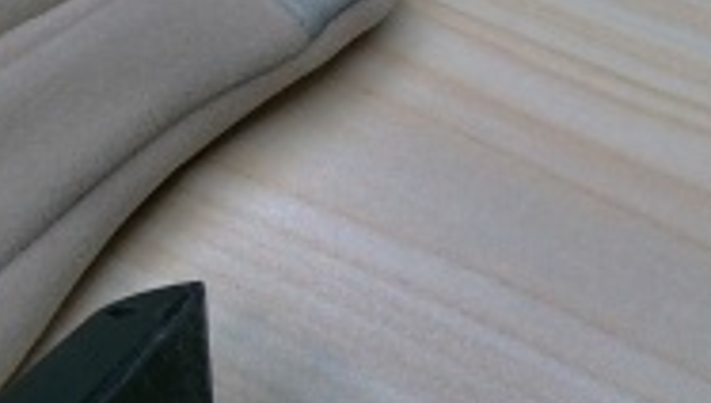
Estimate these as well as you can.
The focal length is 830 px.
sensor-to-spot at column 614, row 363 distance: 11 cm.
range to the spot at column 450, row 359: 11 cm.
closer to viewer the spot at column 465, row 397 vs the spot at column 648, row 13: The spot at column 465, row 397.
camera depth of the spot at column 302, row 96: 14 cm.
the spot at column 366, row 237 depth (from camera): 12 cm.
